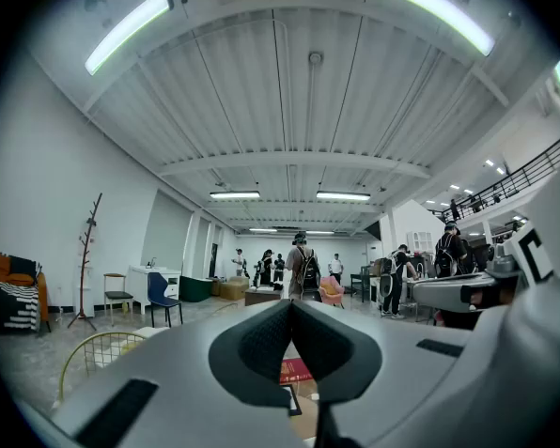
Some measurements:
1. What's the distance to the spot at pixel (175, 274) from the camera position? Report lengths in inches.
104.5in
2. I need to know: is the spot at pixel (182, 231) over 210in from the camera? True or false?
false
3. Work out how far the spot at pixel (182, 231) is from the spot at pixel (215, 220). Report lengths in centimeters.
137.5cm
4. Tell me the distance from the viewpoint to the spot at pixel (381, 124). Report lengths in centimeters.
141.9cm
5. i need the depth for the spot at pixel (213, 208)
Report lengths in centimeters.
425.0cm
